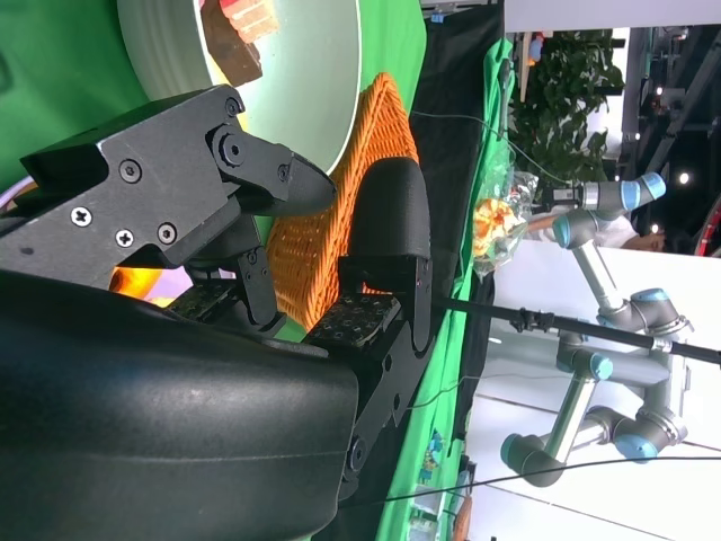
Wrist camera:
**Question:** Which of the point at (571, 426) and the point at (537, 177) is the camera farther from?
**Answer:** The point at (571, 426)

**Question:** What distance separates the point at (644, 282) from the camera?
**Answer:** 180.4cm

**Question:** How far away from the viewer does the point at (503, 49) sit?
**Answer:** 113.2cm

